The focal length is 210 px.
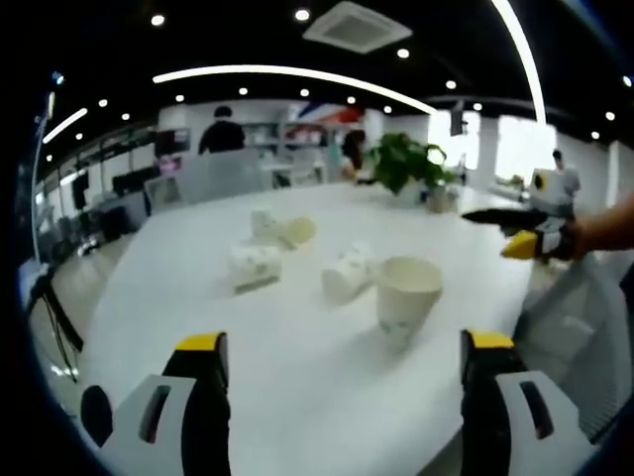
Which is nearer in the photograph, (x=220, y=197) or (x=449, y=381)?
(x=449, y=381)

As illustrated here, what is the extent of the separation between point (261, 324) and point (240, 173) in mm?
1034

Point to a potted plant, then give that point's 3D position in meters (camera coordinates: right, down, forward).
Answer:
(401, 164), at (0.237, -0.302, 0.739)

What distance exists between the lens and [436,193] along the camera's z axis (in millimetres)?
758

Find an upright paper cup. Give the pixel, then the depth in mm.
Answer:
(407, 297), 180 mm

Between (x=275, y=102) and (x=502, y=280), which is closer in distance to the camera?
(x=502, y=280)

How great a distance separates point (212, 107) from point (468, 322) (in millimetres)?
5625

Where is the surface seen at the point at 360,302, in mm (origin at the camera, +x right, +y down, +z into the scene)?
(32, 88, 308)

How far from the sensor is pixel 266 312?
0.280 meters

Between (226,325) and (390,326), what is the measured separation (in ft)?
0.708

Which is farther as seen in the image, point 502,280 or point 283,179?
point 283,179

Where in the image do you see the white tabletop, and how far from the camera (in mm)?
[296,397], 167 mm

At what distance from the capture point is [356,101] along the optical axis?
5480 millimetres

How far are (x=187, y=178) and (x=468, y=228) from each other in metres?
1.316

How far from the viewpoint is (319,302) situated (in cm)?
30.6

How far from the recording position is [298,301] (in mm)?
307

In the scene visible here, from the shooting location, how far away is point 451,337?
0.234 meters

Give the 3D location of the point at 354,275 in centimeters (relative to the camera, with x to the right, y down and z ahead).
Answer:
(2.2, 4.4, 29.9)

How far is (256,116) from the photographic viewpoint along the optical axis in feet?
13.809

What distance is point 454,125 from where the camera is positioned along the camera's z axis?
1.752m
